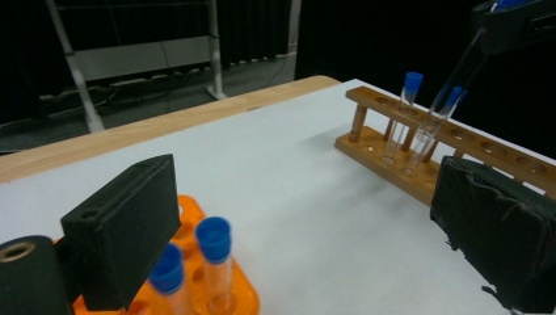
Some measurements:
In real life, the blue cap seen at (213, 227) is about 0.8 in long.
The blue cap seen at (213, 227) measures 0.6 in across.
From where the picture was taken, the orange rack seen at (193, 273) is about 7.4 in away.
